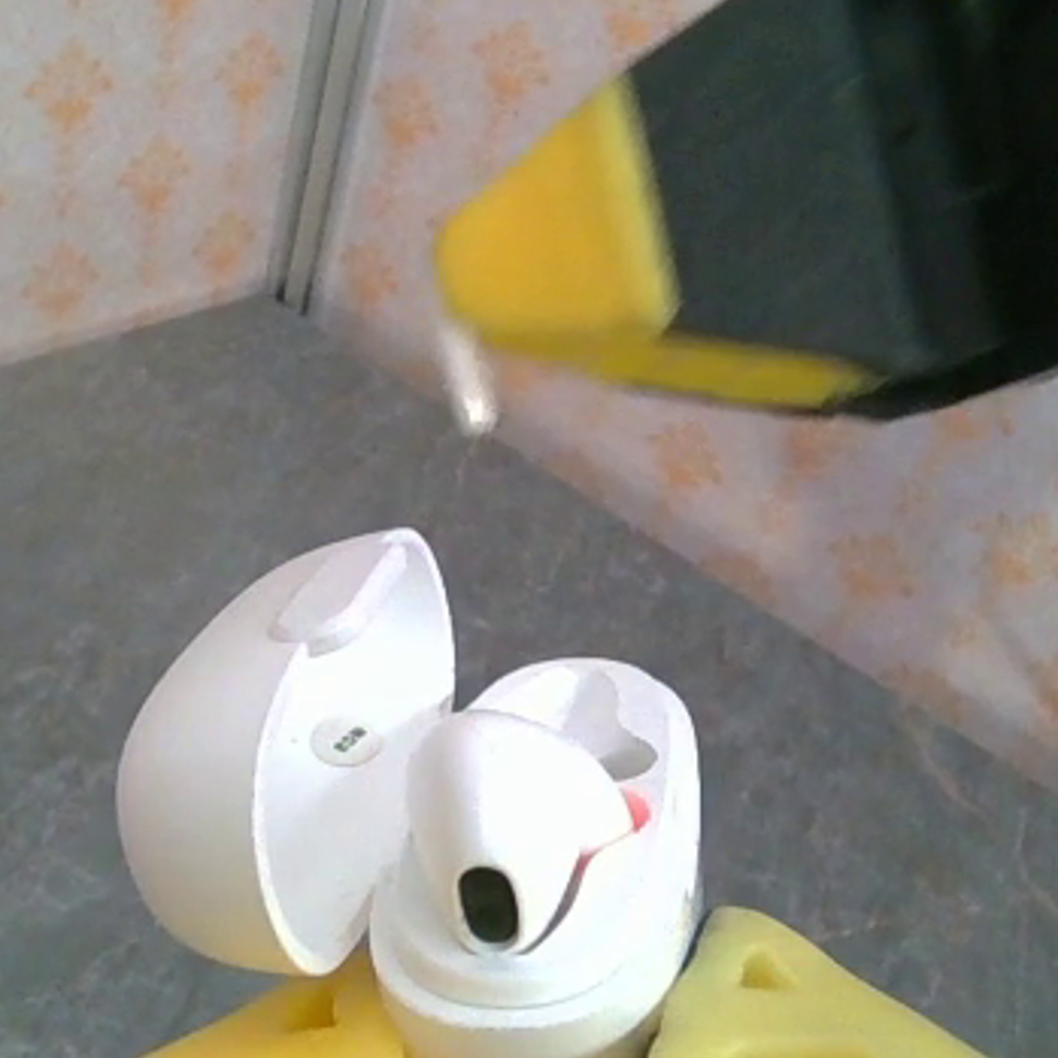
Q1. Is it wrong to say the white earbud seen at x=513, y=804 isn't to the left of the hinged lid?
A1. No.

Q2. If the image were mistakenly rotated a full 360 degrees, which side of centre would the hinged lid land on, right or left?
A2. Left.

